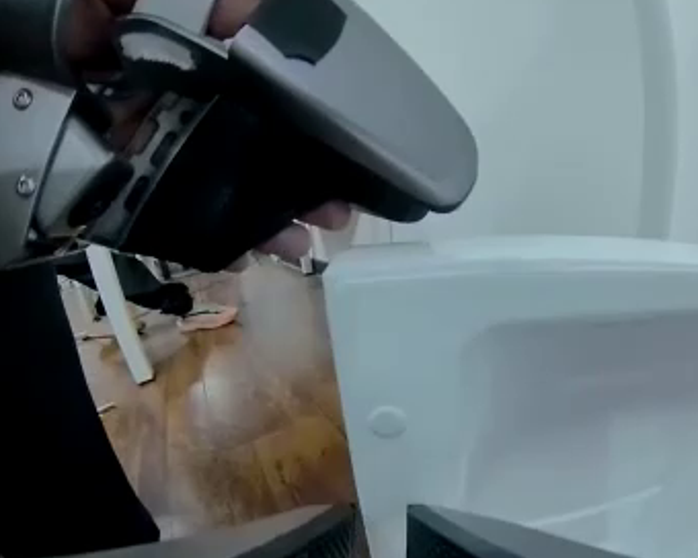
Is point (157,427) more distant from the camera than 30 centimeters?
yes
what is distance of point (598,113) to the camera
29.7 centimeters
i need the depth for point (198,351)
96.6 centimeters
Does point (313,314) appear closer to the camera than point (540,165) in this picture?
no
